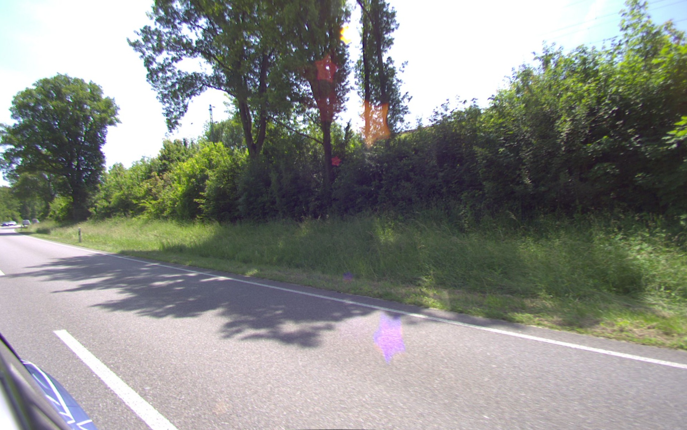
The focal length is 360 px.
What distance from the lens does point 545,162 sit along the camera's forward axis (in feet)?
34.7

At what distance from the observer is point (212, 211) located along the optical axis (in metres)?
23.7

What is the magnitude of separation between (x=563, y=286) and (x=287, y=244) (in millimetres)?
9961

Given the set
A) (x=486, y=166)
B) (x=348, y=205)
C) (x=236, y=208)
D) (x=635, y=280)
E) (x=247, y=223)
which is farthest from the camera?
(x=236, y=208)

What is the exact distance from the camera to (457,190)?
42.6 feet

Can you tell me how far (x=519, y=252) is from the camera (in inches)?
309

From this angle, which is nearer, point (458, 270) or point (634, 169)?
point (458, 270)

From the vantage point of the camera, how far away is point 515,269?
25.1 feet

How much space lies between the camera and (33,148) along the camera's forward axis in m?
48.8

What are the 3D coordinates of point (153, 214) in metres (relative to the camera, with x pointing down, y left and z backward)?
(0.10, 16.50, -31.84)

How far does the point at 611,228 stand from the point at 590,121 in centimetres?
286

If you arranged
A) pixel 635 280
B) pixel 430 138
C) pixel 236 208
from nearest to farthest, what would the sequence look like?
pixel 635 280, pixel 430 138, pixel 236 208

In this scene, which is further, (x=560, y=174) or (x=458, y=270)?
(x=560, y=174)

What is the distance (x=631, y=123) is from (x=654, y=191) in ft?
6.21

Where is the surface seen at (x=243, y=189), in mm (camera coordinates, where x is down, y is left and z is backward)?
(-1480, 5896, -22201)

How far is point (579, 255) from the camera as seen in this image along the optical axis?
7.65 metres

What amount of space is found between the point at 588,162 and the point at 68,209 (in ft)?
231

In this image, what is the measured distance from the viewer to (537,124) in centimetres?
1055

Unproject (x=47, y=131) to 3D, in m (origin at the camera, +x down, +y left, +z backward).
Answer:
(-11.30, 41.17, -50.55)

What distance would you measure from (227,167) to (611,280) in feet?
74.4

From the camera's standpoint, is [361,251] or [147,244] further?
[147,244]

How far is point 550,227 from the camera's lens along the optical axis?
9.77 m

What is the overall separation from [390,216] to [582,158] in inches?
254
